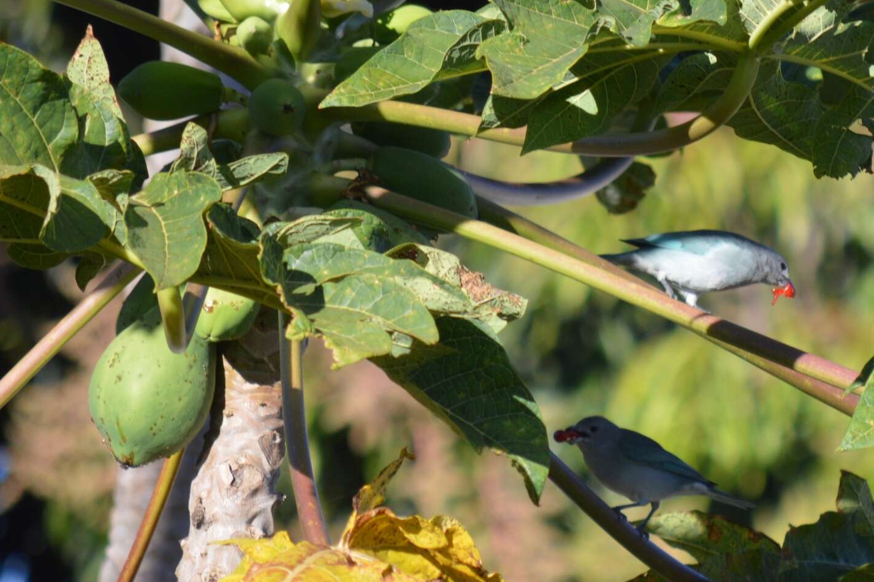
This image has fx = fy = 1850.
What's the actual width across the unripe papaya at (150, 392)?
Approx. 0.11 meters.

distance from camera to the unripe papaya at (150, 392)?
Approx. 1.68 meters.

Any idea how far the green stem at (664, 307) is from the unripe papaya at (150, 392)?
Approx. 0.47 meters.

